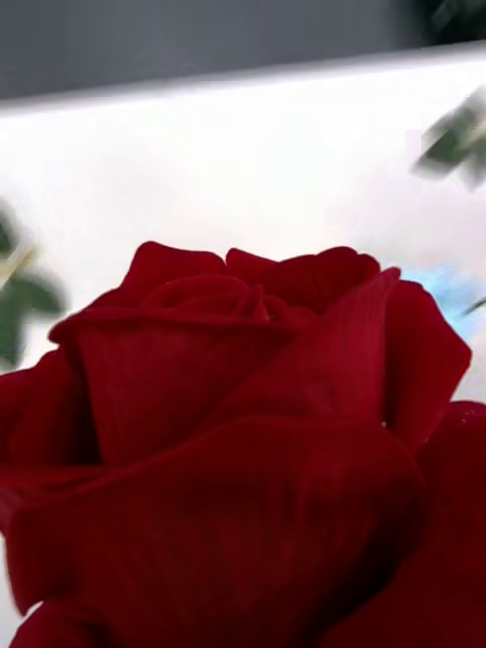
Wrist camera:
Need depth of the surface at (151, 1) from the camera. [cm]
About 133.9 centimeters.
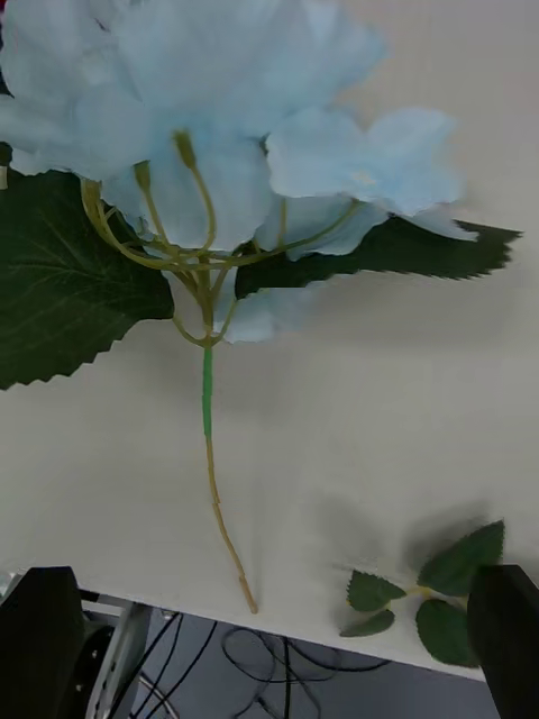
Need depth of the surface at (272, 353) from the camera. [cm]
About 22.4 centimeters.
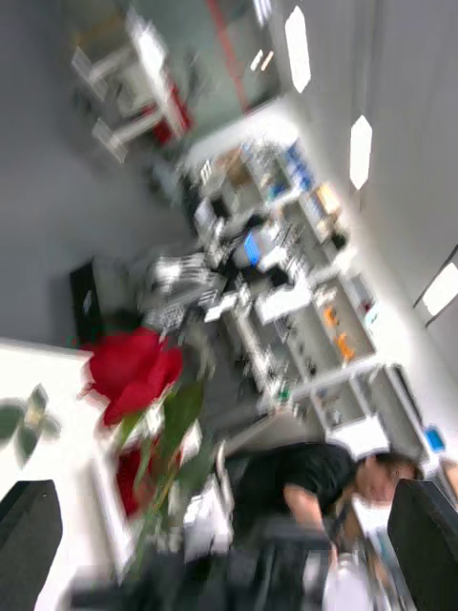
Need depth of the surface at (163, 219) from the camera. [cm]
About 505.8 centimeters.
